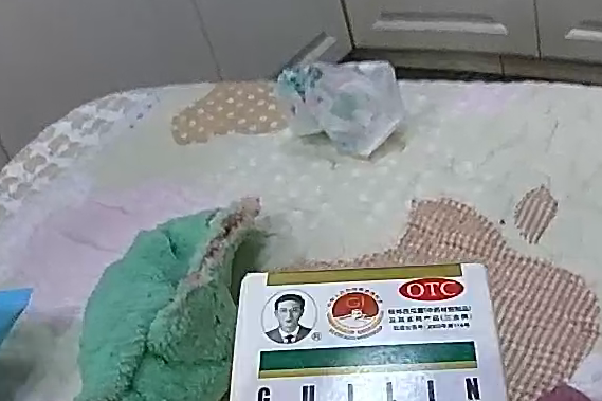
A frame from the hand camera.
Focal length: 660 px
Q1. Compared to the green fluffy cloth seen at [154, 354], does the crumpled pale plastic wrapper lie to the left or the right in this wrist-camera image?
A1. Right

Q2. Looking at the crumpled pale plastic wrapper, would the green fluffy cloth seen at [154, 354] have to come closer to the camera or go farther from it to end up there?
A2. Farther

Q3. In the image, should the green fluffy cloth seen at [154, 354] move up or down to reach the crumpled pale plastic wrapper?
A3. Up

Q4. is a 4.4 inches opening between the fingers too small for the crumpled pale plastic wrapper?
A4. No

